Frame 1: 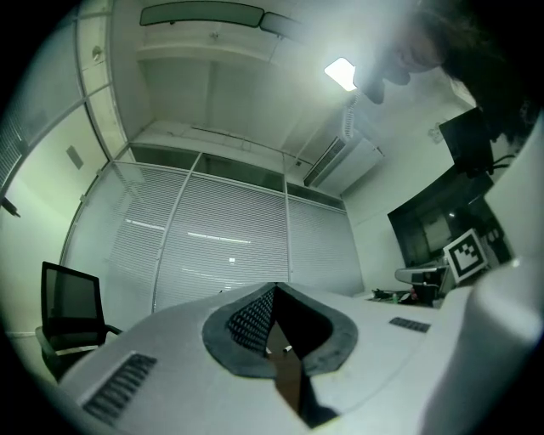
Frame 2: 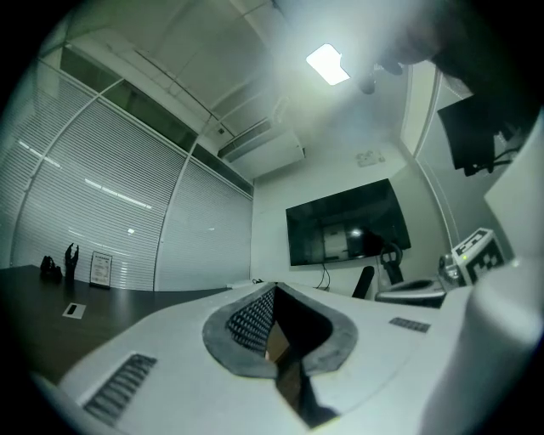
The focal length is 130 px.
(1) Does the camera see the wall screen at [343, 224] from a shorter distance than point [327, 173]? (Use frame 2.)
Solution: yes
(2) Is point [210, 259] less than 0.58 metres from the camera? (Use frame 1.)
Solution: no
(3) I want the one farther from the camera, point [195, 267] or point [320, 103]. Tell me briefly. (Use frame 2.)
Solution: Point [320, 103] sits farther back.
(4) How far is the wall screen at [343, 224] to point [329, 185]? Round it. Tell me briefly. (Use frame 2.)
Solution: Somewhere around 0.8 metres.
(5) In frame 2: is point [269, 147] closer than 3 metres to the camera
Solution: yes
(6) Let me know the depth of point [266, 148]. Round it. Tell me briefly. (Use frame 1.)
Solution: That's 2.2 metres.
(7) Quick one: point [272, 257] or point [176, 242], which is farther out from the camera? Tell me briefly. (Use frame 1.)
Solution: Point [272, 257] is further.
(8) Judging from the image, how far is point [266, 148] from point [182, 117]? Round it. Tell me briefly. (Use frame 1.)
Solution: 1.7 metres or so.
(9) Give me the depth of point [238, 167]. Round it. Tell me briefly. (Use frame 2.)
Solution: Close to 2.1 metres.
